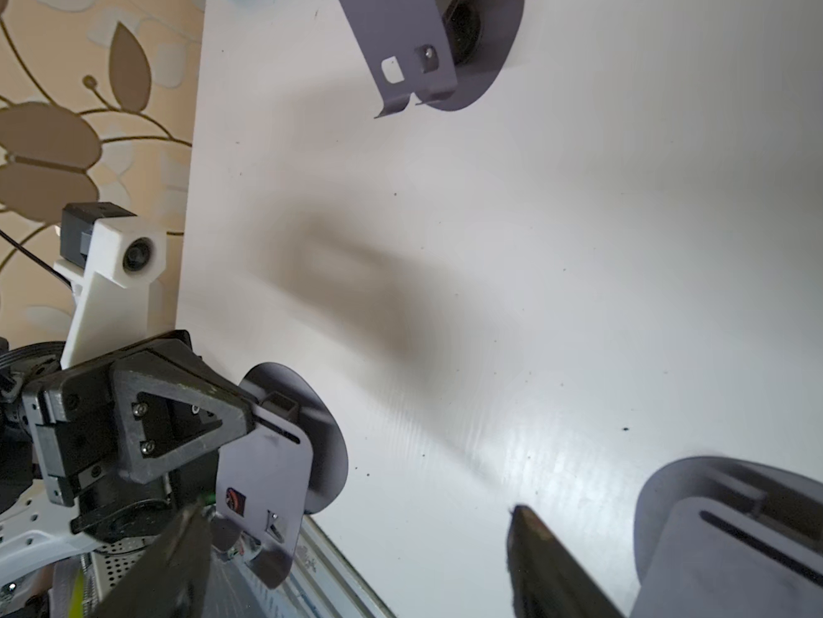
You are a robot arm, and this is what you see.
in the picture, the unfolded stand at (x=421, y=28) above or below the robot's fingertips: above
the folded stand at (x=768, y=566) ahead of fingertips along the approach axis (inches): 1.2
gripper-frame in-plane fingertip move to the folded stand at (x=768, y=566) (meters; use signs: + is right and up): 0.145, -0.057
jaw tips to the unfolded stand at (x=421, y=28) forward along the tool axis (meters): 0.194
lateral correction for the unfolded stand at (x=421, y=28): right
